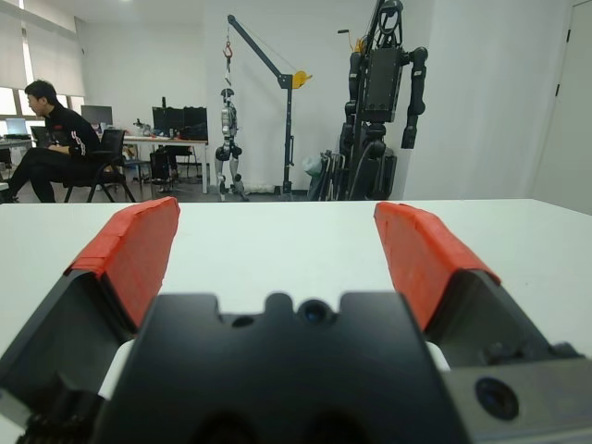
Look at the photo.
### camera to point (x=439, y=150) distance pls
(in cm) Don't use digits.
two hundred ninety-one centimetres

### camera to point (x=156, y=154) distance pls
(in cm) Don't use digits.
three hundred sixty-five centimetres

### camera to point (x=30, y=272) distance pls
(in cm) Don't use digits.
thirty-four centimetres

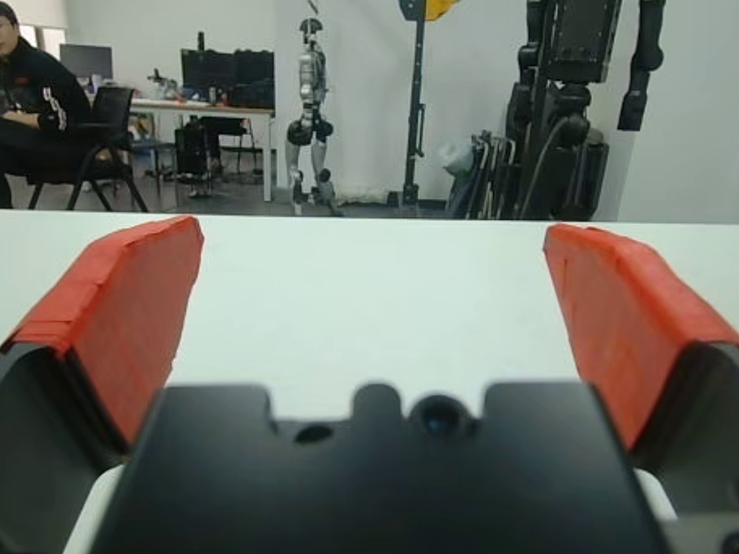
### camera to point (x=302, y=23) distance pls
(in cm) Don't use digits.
three hundred thirty-two centimetres

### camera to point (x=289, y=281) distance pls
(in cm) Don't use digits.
forty-six centimetres

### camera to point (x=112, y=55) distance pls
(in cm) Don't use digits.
three hundred ninety-three centimetres

